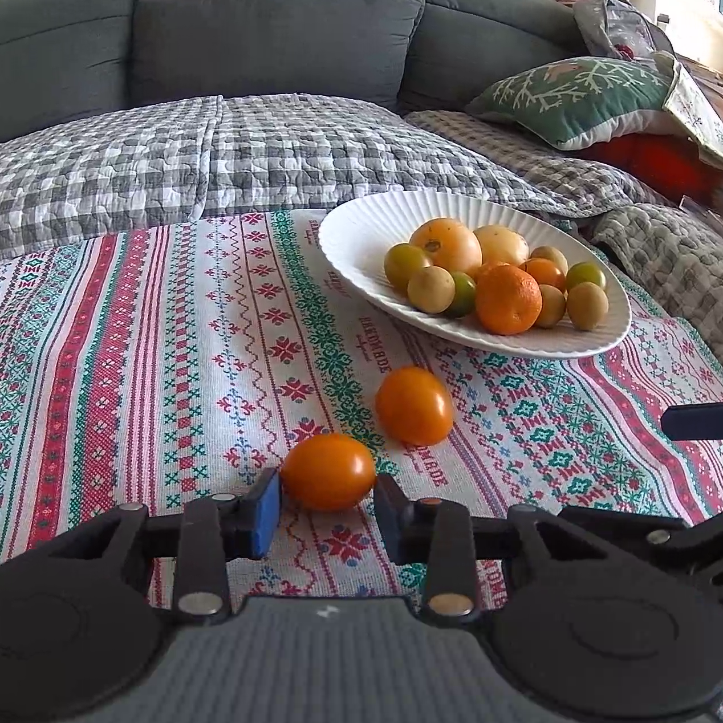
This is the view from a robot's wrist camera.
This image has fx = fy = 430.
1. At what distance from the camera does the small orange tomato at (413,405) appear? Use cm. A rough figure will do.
18 cm.
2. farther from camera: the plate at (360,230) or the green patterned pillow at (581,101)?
The green patterned pillow.
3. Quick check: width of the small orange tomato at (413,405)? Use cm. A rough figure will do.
3 cm.
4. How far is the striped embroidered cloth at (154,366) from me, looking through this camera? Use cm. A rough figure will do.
21 cm.
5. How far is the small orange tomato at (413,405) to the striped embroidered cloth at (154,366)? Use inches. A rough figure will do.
5 in.
